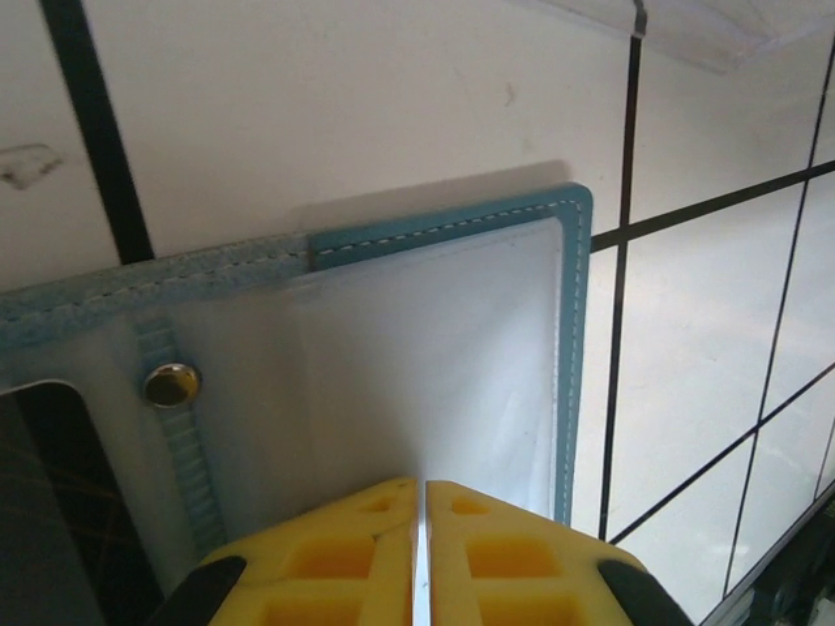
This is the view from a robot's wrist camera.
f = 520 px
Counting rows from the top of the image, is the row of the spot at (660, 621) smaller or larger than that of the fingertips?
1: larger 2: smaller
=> 1
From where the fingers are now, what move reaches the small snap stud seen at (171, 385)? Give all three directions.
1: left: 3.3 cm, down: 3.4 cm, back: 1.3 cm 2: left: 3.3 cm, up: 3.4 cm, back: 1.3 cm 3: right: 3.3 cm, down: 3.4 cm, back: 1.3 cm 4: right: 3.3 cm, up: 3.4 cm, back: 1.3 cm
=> 2
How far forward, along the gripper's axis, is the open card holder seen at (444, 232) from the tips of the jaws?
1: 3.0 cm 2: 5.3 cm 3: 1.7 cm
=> 3
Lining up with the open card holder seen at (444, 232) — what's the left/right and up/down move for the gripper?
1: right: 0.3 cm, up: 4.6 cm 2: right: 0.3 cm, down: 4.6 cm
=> 1
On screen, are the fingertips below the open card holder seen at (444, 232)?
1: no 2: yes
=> 2
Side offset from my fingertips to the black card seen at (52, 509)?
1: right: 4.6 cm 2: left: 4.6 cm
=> 2
